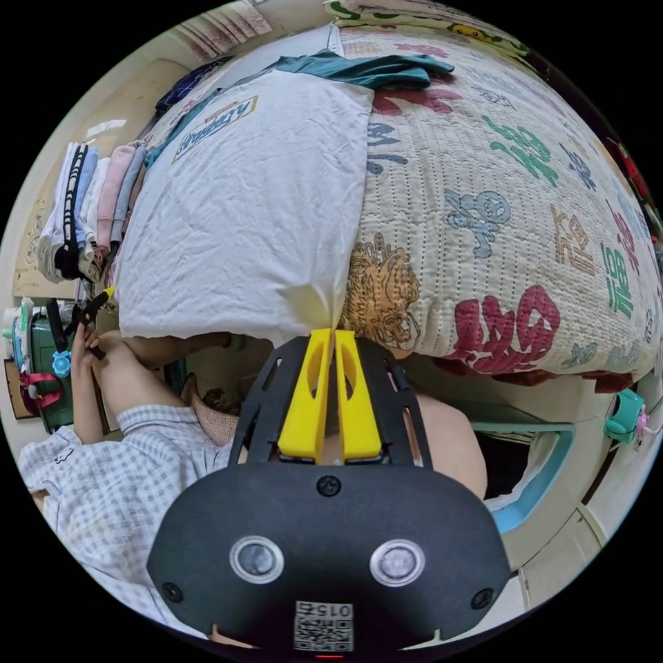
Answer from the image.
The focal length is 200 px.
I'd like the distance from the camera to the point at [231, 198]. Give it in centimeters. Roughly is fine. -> 16
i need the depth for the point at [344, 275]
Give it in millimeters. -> 145
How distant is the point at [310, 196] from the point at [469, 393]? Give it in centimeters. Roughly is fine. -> 70
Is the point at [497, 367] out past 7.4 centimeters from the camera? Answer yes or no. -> Yes
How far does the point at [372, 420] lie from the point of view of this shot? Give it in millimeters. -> 67
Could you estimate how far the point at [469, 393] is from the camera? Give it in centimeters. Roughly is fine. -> 54
